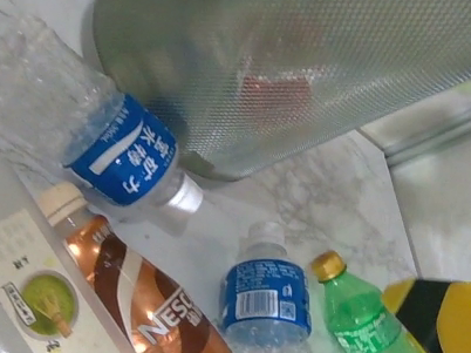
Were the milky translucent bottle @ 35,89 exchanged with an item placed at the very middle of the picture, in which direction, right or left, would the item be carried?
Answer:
left
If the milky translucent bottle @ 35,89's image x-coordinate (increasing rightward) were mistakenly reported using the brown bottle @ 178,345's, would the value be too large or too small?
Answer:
too large
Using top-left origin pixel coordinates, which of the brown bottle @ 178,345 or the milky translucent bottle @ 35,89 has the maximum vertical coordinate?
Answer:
the brown bottle
